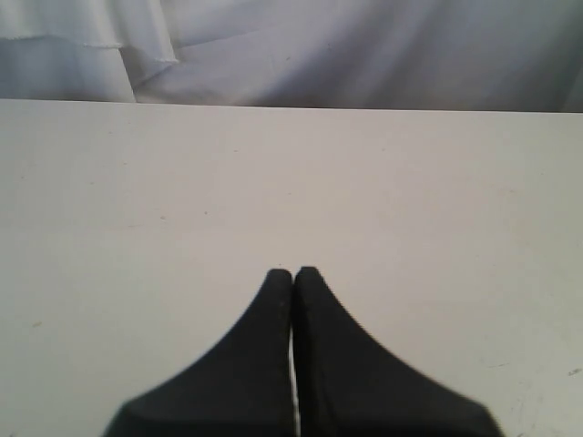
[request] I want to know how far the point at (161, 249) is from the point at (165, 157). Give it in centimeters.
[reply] Approx. 17.8cm.
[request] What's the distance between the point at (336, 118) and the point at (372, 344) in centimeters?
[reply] Approx. 59.1cm.
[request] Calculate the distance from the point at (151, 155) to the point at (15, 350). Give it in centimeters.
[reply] Approx. 29.2cm.
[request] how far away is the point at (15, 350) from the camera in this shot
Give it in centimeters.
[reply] Approx. 32.1cm.
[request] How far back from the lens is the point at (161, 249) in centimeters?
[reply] Approx. 41.1cm.
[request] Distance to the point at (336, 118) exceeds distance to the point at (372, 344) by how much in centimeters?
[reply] Approx. 57.1cm.
